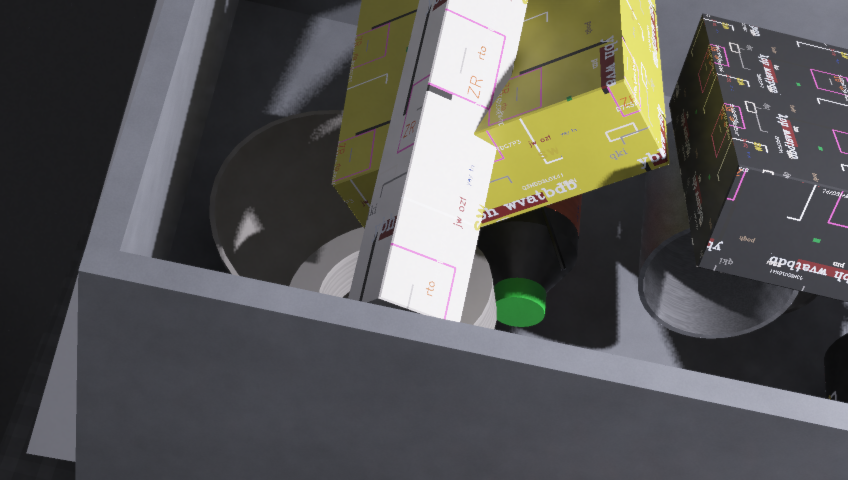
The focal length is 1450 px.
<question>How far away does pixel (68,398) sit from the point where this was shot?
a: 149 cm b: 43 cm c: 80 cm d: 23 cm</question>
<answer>c</answer>
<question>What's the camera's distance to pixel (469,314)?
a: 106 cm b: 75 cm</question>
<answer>b</answer>
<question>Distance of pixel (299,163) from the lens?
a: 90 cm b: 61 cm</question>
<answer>a</answer>
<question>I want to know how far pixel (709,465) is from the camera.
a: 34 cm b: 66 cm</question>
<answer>b</answer>
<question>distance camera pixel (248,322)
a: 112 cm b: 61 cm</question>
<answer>b</answer>
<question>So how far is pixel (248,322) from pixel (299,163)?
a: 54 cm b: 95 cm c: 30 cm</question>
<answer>c</answer>
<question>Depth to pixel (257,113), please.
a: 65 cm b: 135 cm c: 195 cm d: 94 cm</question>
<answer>d</answer>
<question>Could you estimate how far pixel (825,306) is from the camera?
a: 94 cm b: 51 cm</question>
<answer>a</answer>
